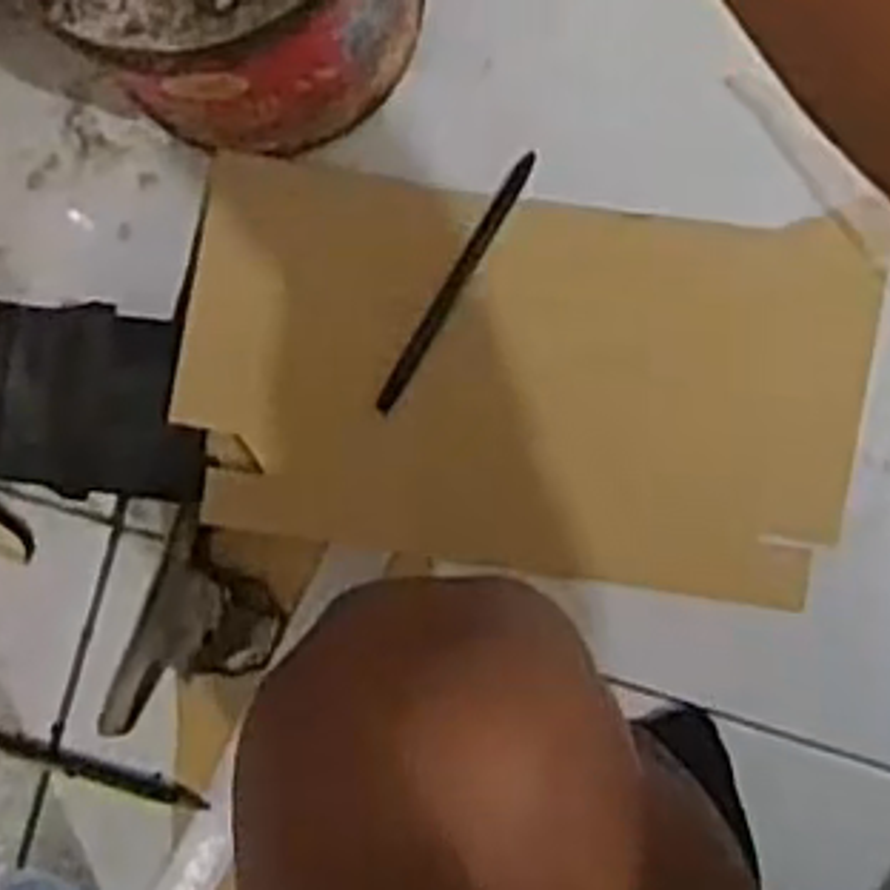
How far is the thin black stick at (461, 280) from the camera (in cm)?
73.9
